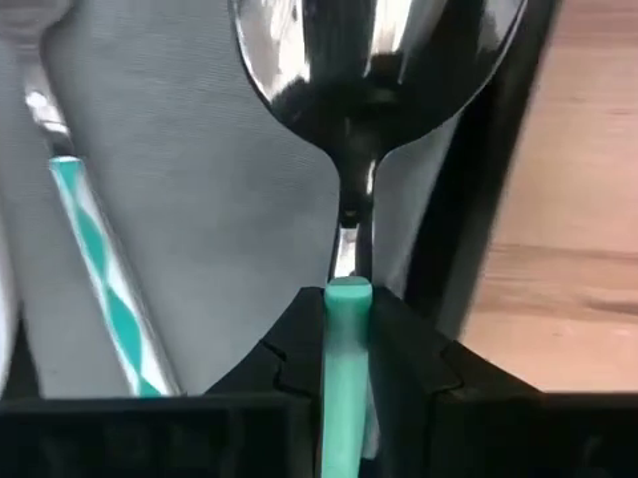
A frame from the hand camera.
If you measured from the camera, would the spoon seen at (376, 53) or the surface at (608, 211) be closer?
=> The spoon seen at (376, 53).
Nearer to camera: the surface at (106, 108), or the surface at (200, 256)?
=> The surface at (106, 108).
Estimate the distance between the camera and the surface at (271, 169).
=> 11 centimeters.
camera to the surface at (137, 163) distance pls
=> 12 centimeters.
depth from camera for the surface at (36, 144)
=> 12 centimeters.
